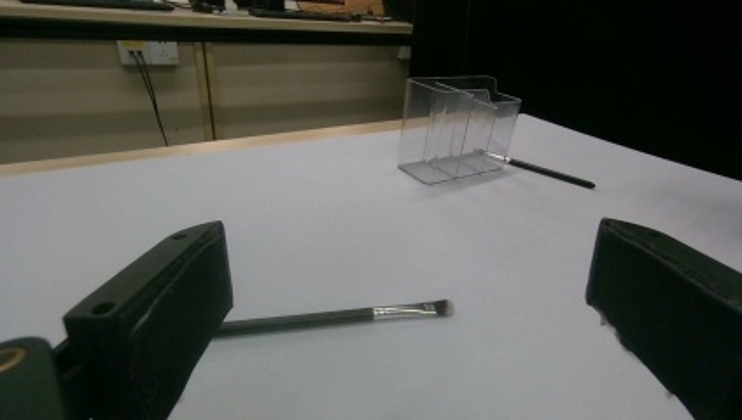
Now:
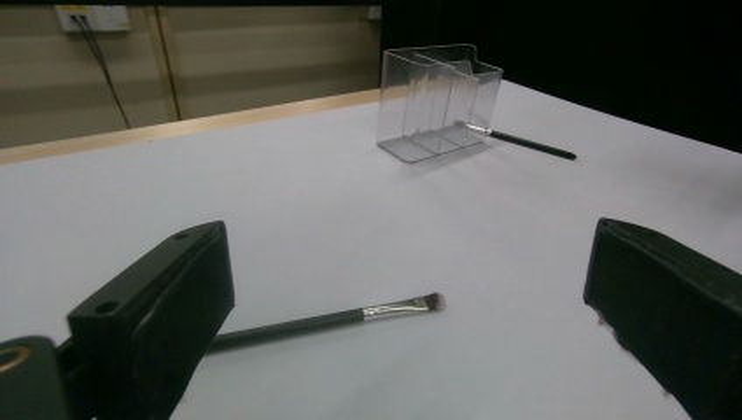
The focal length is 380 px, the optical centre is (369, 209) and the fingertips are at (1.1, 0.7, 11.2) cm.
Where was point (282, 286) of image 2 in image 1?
[295, 284]
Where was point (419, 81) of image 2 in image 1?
[439, 108]
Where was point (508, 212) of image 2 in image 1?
[522, 232]
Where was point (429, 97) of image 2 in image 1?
[449, 124]
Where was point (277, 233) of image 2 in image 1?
[292, 239]
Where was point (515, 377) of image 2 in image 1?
[518, 380]
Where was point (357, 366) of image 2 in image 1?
[363, 360]
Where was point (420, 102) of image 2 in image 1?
[440, 129]
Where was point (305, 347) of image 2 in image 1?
[313, 339]
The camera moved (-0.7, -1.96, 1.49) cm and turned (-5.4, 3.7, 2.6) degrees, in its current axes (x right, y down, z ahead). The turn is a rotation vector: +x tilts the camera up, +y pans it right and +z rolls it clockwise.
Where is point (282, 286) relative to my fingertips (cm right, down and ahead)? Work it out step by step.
In image 1: (295, 284)
Lens distortion: small
Without the rotation = (295, 284) rotated by (5.4, -3.7, -2.6) degrees = (273, 252)
Parallax in y = 252 - 286 = -34 px
Pixels from centre = 252 - 209 = 43 px
Depth = (focal length × move down - pixels from centre × move ahead) / parallax = (380 × (-1.96) - 43 × 1.49) / (-34) = (-744.8 - 64.07) / (-34) = -808.87 / (-34) = 23.8 cm
Right of the camera = (x - centre x) × depth / focal length = (282 - 369) × 23.8 / 380 = -5.4 cm
Down from the camera = (y - centre y) × depth / focal length = (286 - 209) × 23.8 / 380 = 4.8 cm
From the fingertips = (right, down, depth) - fingertips = (-5.4, 4.8, 23.8) - (1.1, 0.7, 11.2) = (-6.5, 4.1, 12.6) cm
Is that point where the fingertips would close? no
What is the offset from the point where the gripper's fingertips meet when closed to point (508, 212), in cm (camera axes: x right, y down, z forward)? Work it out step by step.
In image 1: (522, 232)
Lens distortion: small
Without the rotation = (522, 232) rotated by (5.4, -3.7, -2.6) degrees = (494, 190)
Parallax in y = 190 - 212 = -22 px
Pixels from centre = 190 - 209 = -19 px
Depth = (focal length × move down - pixels from centre × move ahead) / parallax = (380 × (-1.96) - (-19) × 1.49) / (-22) = (-744.8 - (-28.31)) / (-22) = -716.49 / (-22) = 32.6 cm
Right of the camera = (x - centre x) × depth / focal length = (508 - 369) × 32.6 / 380 = 11.9 cm
Down from the camera = (y - centre y) × depth / focal length = (212 - 209) × 32.6 / 380 = 0.3 cm
From the fingertips = (right, down, depth) - fingertips = (11.9, 0.3, 32.6) - (1.1, 0.7, 11.2) = (10.8, -0.4, 21.4) cm
Is that point where the fingertips would close? no
